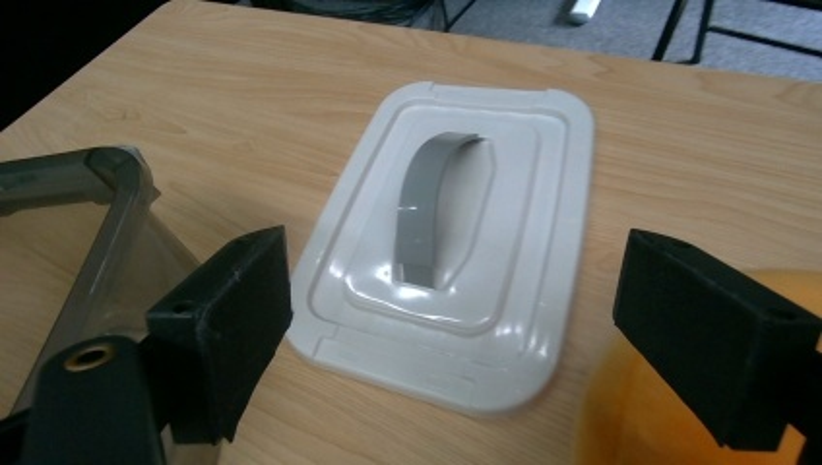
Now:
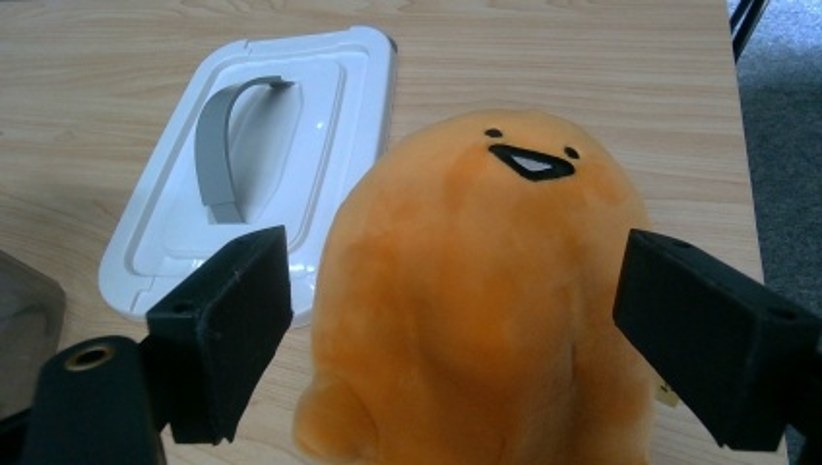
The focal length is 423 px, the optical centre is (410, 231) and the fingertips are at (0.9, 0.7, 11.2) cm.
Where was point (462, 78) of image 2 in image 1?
[671, 169]
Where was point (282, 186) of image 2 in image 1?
[474, 256]
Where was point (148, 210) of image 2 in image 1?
[329, 247]
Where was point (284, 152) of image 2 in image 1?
[475, 216]
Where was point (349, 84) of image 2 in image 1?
[545, 153]
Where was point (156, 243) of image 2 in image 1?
[336, 286]
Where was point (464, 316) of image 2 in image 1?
out of view
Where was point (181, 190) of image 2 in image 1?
[364, 235]
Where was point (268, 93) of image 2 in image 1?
[459, 146]
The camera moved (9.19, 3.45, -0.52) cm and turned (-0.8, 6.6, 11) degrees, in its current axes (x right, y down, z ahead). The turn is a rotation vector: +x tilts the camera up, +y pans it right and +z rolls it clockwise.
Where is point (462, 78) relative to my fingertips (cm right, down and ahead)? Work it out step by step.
Same point in image 1: (671, 169)
Lens distortion: small
Without the rotation = (671, 169) rotated by (0.8, -6.6, -11) degrees = (593, 125)
Shift in x = 593 − 462 = 131 px
Pixels from centre = 593 − 410 = 183 px
Depth = (focal length × move right − pixels from centre × move ahead) ÷ shift = (423 × 9.19 − 183 × (-0.52)) ÷ 131 = (3887.37 − (-95.16)) ÷ 131 = 3982.53 ÷ 131 = 30.4 cm
Right of the camera = (x − centre x) × depth ÷ focal length = (462 − 410) × 30.4 ÷ 423 = 3.7 cm
Down from the camera = (y − centre y) × depth ÷ focal length = (78 − 231) × 30.4 ÷ 423 = -11.0 cm
From the fingertips = (right, down, depth) − fingertips = (3.7, -11.0, 30.4) − (0.9, 0.7, 11.2) = (2.8, -11.7, 19.2) cm
Would the fingertips close on that exact spot? no
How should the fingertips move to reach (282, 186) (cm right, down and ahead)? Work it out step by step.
Same point in image 1: (474, 256)
Lens distortion: small
Without the rotation = (474, 256) rotated by (0.8, -6.6, -11) degrees = (428, 242)
Shift in x = 428 − 282 = 146 px
Pixels from centre = 428 − 410 = 18 px
Depth = (focal length × move right − pixels from centre × move ahead) ÷ shift = (423 × 9.19 − 18 × (-0.52)) ÷ 146 = (3887.37 − (-9.36)) ÷ 146 = 3896.73 ÷ 146 = 26.7 cm
Right of the camera = (x − centre x) × depth ÷ focal length = (282 − 410) × 26.7 ÷ 423 = -8.1 cm
Down from the camera = (y − centre y) × depth ÷ focal length = (186 − 231) × 26.7 ÷ 423 = -2.8 cm
From the fingertips = (right, down, depth) − fingertips = (-8.1, -2.8, 26.7) − (0.9, 0.7, 11.2) = (-9.0, -3.5, 15.5) cm
Would the fingertips close on that exact spot? no
